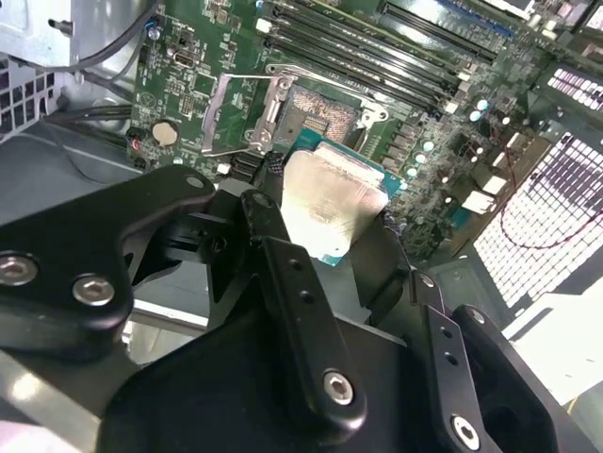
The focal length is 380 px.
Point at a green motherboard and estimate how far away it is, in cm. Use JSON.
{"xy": [438, 75], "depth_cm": 27.7}
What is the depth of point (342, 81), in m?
0.28
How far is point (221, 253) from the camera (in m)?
0.11
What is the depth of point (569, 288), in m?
0.23
